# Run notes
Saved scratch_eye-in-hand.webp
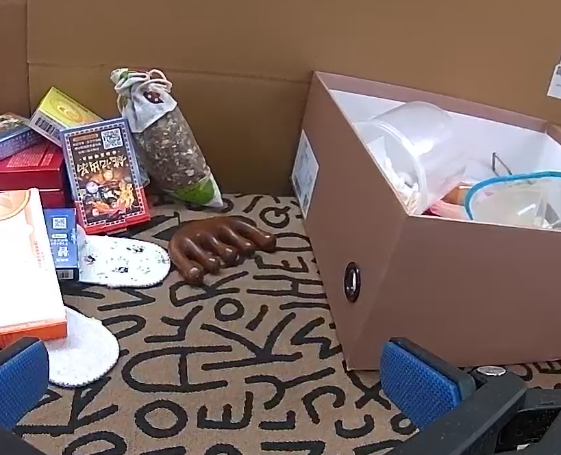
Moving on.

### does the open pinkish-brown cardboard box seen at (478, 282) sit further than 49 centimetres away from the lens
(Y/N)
N

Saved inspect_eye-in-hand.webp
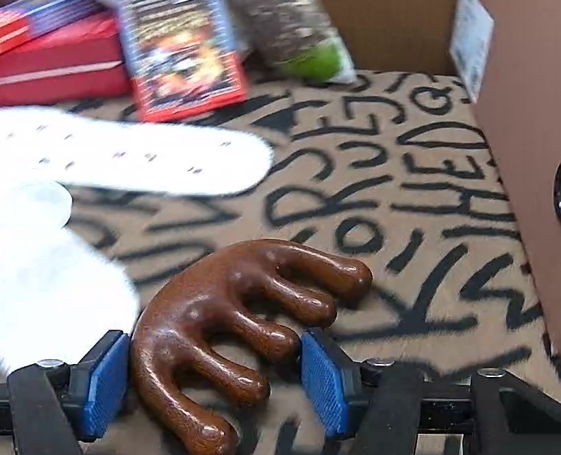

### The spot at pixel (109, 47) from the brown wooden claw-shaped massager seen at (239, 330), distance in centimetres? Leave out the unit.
21.0

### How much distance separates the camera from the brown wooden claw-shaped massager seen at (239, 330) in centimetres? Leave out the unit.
14.8

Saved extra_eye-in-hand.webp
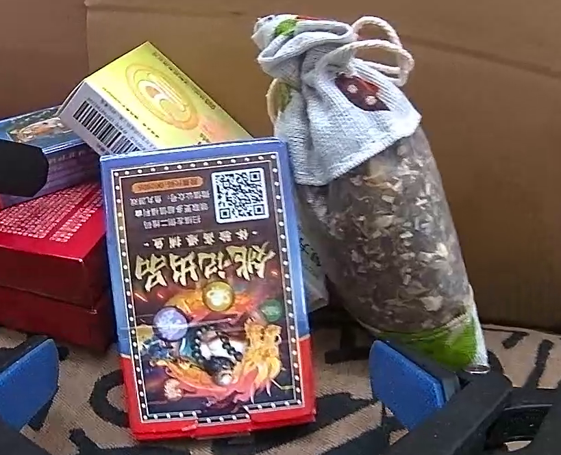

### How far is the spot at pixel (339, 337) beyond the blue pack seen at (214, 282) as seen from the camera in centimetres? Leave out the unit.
4.3

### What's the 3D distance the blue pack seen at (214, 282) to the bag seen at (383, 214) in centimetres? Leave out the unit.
5.5

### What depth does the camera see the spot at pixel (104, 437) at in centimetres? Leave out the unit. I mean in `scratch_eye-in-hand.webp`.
24.8

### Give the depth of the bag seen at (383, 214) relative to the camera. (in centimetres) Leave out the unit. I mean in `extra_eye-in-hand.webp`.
15.5

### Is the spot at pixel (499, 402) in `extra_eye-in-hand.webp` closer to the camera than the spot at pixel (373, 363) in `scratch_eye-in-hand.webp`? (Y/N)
Y

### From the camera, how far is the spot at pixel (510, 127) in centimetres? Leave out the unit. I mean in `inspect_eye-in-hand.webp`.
23.2

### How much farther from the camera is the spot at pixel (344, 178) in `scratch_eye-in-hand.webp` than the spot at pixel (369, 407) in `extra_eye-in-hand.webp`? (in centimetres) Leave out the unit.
19.1

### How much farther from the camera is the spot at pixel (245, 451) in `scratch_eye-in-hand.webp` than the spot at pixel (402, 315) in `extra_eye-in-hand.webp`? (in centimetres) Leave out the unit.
8.8

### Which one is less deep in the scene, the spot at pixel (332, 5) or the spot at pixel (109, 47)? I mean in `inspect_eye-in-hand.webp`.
spot at pixel (109, 47)

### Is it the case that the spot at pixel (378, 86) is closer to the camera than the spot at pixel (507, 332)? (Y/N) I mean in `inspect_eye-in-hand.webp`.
N

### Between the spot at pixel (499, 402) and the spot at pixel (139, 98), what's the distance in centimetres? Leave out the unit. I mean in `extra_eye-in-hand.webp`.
16.7

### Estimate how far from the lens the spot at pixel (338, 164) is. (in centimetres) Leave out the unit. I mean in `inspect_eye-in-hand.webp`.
25.5

